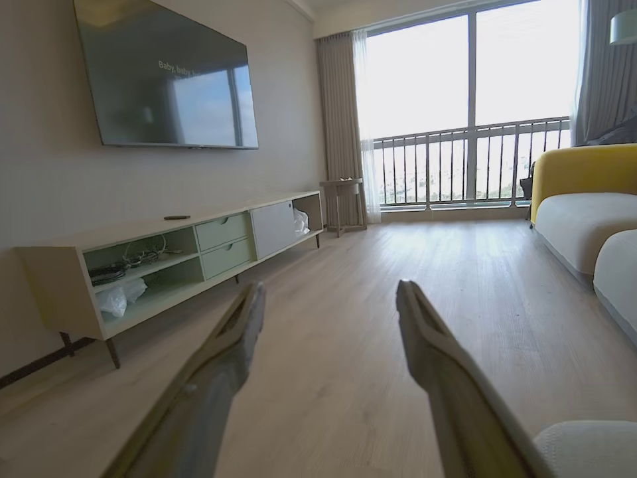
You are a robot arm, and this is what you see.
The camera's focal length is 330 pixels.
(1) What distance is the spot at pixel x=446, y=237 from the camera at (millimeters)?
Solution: 2655
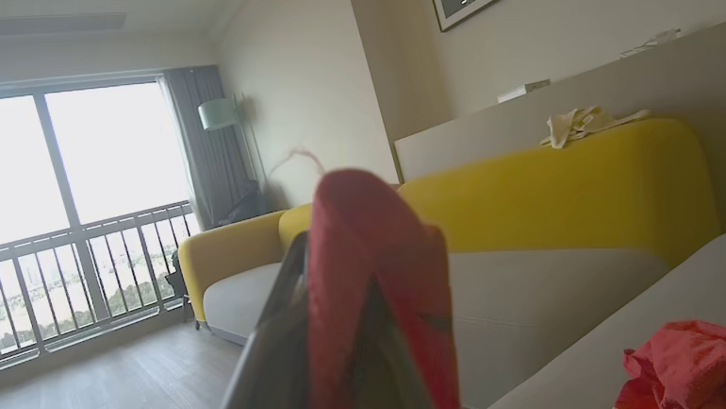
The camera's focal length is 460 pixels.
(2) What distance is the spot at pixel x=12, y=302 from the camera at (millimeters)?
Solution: 2862
